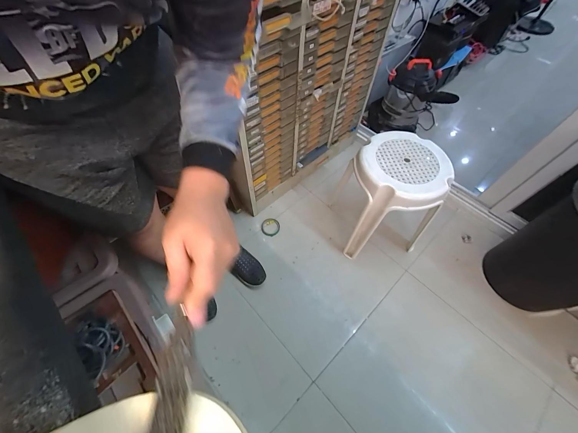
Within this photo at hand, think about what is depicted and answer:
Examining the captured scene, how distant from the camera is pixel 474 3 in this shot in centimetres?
151.0

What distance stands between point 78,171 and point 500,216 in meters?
1.595

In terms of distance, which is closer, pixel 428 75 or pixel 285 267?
pixel 285 267

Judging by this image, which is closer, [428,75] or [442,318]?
[442,318]

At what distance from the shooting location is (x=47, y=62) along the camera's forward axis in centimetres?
20.0

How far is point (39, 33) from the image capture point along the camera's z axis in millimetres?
183

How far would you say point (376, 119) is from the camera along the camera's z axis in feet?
5.410

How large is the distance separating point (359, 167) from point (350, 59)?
0.450m

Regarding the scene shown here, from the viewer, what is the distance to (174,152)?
56.0 centimetres

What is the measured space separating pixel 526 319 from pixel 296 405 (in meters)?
1.017

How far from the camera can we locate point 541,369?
0.928 meters

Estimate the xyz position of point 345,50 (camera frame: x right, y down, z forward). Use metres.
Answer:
(0.206, -0.603, 0.895)

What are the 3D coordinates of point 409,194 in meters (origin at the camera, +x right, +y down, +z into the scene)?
(0.379, -0.069, 0.773)

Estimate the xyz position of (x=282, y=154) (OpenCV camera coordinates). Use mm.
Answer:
(-29, -267, 1055)

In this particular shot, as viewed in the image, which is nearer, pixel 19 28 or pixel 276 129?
pixel 19 28

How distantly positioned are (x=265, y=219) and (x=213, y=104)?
34.12 inches

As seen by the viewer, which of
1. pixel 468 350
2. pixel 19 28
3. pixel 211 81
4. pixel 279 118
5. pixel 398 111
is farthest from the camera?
pixel 398 111

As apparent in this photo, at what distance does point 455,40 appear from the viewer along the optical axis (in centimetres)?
147.8

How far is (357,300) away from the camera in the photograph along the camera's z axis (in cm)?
104.0

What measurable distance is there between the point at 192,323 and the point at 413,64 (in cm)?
168.8

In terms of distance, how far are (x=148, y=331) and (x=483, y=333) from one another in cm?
120.3

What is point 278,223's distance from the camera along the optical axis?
1.197 m

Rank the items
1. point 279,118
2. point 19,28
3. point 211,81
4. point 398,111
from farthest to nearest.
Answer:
point 398,111, point 279,118, point 211,81, point 19,28
